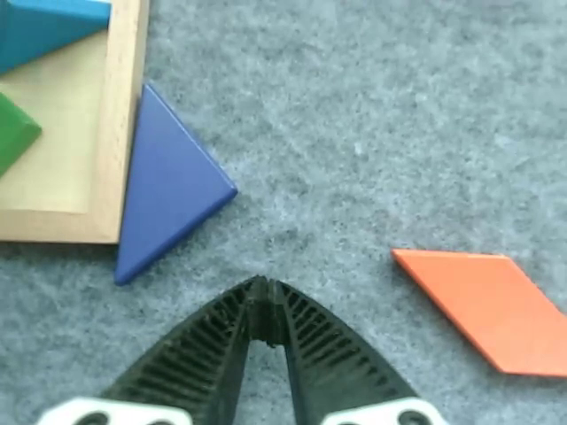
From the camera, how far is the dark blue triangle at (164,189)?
about 12.6 centimeters
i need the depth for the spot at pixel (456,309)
about 12.4 centimeters
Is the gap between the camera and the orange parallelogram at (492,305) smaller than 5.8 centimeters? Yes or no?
no
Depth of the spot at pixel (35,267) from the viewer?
about 13.1 centimeters
